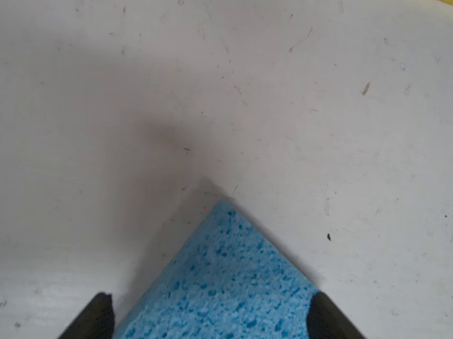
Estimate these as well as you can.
gripper-frame up/down to the light-blue sponge @ column 211, row 338 (mm; count down as positive): 49
